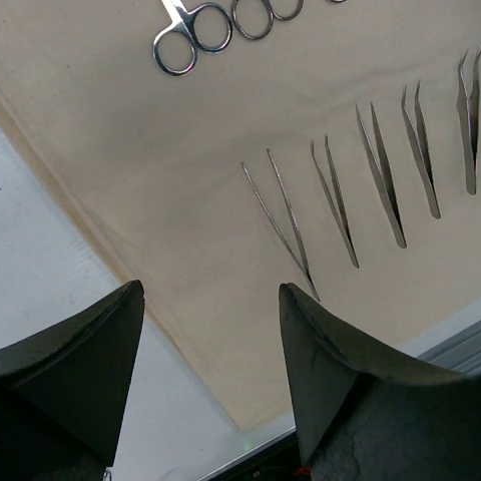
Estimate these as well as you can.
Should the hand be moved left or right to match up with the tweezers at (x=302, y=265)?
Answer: Right
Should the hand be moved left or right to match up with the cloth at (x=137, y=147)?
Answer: Left
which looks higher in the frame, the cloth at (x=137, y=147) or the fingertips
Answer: The cloth at (x=137, y=147)
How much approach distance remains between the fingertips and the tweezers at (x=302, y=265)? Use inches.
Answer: 4.5 inches
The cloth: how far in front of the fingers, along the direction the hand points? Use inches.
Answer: 5.3 inches
